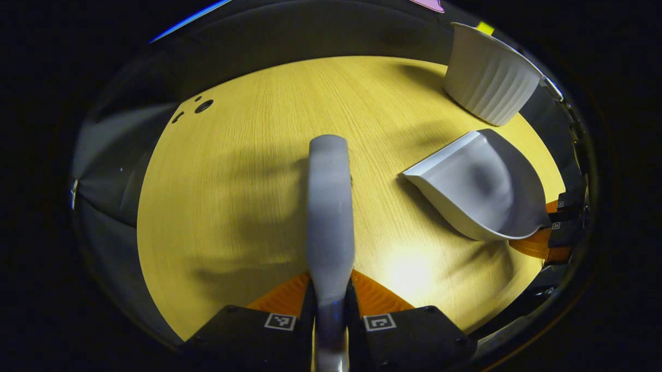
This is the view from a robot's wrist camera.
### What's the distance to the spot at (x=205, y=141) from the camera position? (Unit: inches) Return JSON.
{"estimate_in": 8.8}

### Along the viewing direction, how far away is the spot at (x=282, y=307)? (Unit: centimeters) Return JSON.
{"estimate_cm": 7.1}

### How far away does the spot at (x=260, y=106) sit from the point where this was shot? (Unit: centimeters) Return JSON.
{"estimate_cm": 24.6}

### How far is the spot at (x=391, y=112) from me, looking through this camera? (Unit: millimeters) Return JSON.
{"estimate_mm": 232}

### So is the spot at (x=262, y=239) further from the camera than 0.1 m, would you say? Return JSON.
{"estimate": true}

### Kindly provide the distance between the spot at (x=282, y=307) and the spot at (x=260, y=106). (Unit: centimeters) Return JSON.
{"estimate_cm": 29.9}

